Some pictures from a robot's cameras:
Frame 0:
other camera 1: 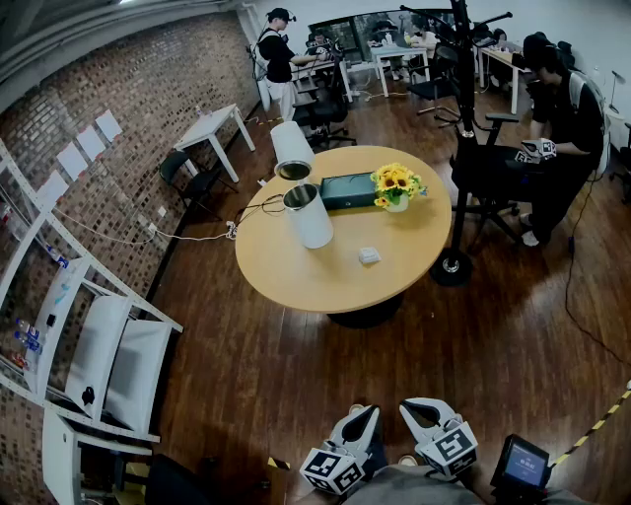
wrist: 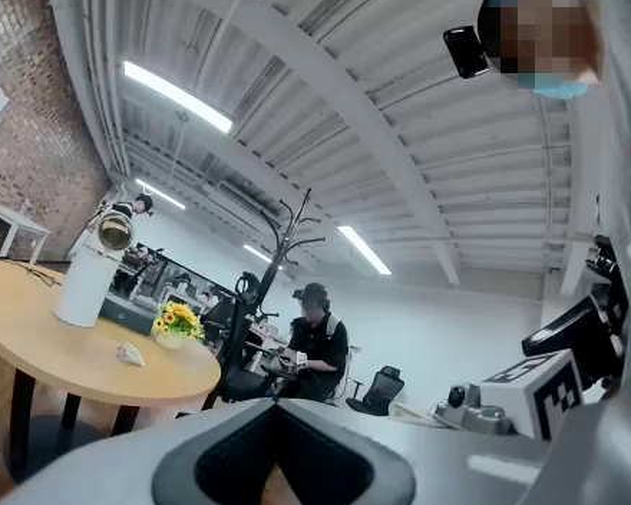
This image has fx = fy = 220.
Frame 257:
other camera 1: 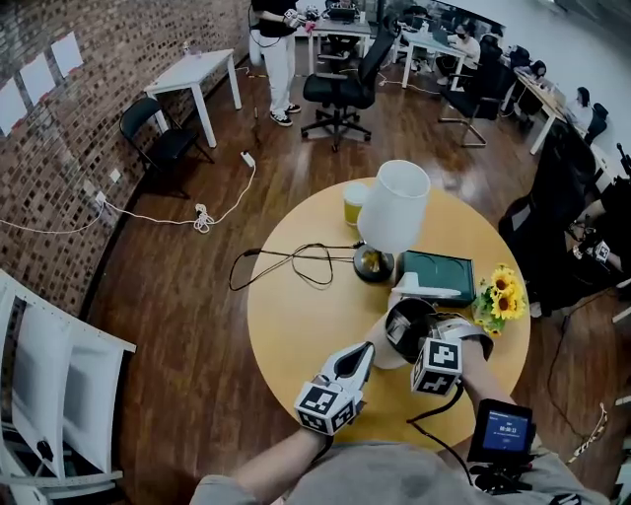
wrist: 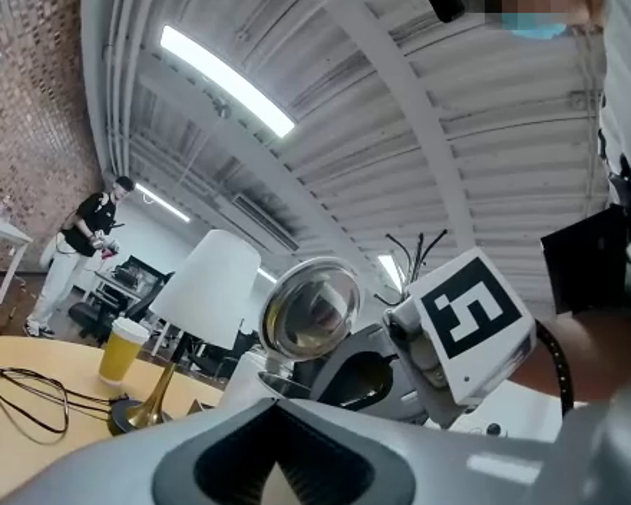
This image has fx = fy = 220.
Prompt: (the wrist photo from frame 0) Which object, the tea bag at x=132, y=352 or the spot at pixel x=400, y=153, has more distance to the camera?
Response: the spot at pixel x=400, y=153

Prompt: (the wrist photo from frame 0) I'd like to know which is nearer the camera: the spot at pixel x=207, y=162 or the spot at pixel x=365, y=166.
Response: It's the spot at pixel x=365, y=166.

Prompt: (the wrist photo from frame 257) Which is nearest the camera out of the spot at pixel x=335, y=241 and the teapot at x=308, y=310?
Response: That's the teapot at x=308, y=310.

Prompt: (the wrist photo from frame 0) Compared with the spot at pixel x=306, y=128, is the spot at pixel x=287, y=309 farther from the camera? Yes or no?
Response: Yes.

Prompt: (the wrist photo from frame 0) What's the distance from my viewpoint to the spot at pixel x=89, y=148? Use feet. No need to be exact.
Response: The spot at pixel x=89, y=148 sits about 7 feet away.

